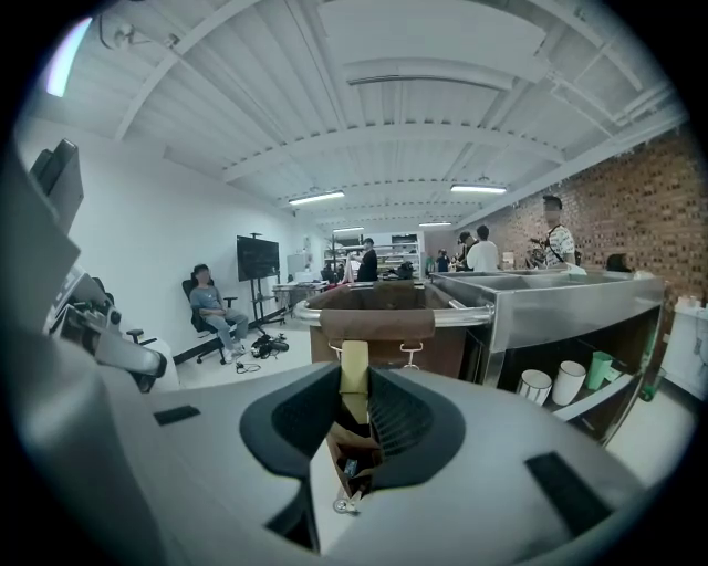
Depth comparison between the spot at pixel <250, 210> and the spot at pixel <479, 211>: which is farther? Use a full sentence.
Between the spot at pixel <250, 210> and the spot at pixel <479, 211>, the object deeper in the scene is the spot at pixel <479, 211>.
Quick one: depth of the spot at pixel <355, 238>? Use a full sentence.
In this image, the depth of the spot at pixel <355, 238> is roughly 4.80 m.
Please tell me whether the spot at pixel <443, 149> or the spot at pixel <245, 271> is farther from the camera. Use a full sentence.
Between the spot at pixel <443, 149> and the spot at pixel <245, 271>, the one lying at greater depth is the spot at pixel <245, 271>.
please estimate depth for the spot at pixel <498, 354>
Use a full sentence.
Looking through the camera, the spot at pixel <498, 354> is about 0.18 m away.
In this picture, how far from the camera is the spot at pixel <226, 152>? Use a full sentence.
The distance between the camera and the spot at pixel <226, 152> comes out to 1.90 m.
Report the point-to-point distance between the spot at pixel <443, 149> and the spot at pixel <245, 271>. Use a full sentence.
The spot at pixel <443, 149> and the spot at pixel <245, 271> sit about 4.23 m from each other.
